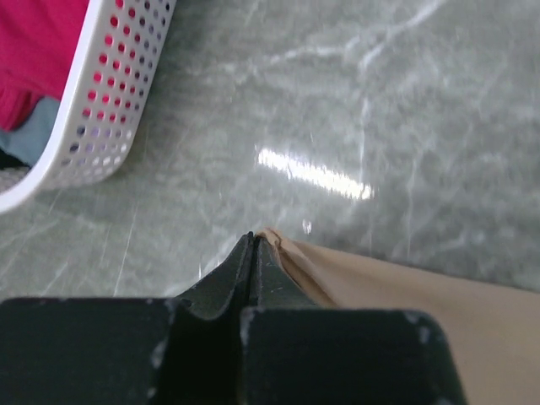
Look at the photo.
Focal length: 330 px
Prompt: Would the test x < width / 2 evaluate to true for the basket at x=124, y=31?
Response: yes

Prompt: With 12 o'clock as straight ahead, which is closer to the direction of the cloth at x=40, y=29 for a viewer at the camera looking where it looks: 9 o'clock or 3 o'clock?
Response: 9 o'clock

